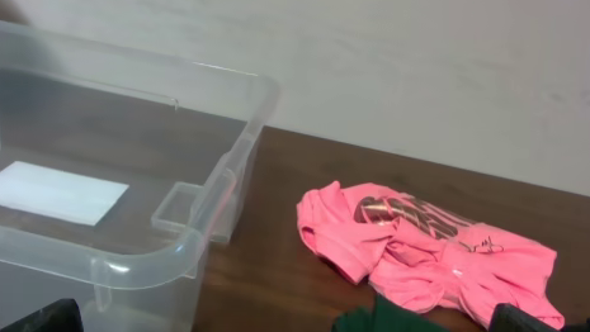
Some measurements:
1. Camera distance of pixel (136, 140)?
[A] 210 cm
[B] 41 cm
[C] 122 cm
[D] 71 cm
[B] 41 cm
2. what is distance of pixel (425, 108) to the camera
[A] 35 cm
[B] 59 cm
[B] 59 cm
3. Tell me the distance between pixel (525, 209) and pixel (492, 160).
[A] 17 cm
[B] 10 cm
[B] 10 cm
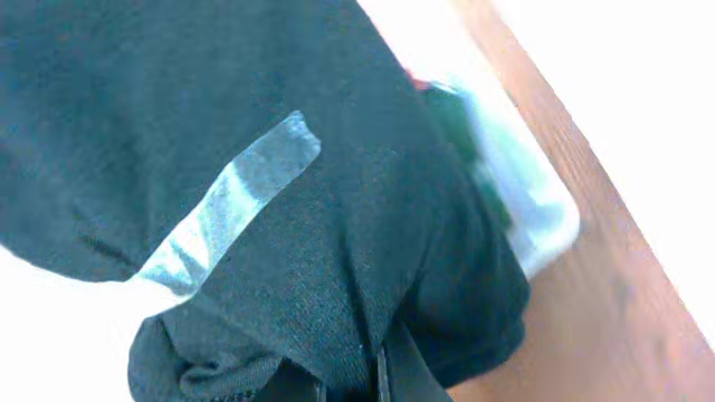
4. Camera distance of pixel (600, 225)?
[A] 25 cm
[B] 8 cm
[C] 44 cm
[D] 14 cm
[C] 44 cm
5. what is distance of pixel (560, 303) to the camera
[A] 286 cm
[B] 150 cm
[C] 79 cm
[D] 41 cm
[D] 41 cm
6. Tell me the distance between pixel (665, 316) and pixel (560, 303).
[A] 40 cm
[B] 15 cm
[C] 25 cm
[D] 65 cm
[B] 15 cm
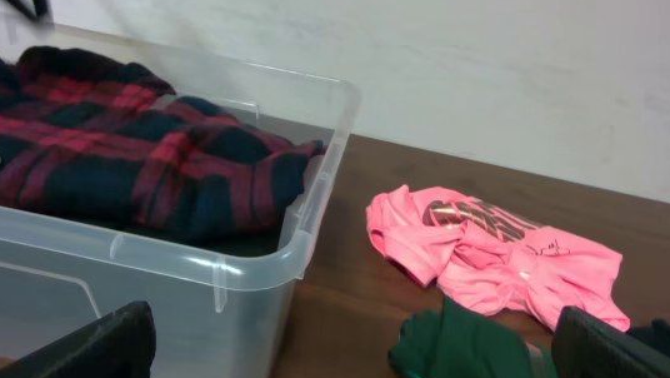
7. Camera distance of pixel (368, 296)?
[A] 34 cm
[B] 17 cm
[A] 34 cm
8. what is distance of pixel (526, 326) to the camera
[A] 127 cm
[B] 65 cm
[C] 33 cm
[C] 33 cm
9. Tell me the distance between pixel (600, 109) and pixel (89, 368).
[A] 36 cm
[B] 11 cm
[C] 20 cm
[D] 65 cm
[D] 65 cm
